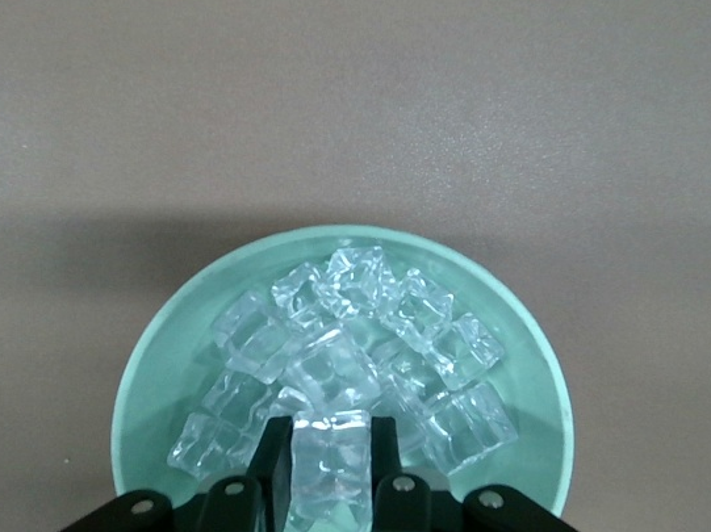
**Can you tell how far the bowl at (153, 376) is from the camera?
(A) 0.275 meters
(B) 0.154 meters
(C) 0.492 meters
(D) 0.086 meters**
(B)

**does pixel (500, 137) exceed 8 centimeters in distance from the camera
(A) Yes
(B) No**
(A)

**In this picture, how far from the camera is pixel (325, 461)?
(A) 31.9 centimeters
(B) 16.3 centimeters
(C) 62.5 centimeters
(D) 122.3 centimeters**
(B)

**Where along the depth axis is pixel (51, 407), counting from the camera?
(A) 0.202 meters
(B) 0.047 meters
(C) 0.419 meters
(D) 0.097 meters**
(A)

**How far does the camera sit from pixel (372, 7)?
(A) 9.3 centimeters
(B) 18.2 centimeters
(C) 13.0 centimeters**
(B)

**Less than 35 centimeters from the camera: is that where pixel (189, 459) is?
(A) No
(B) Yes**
(B)

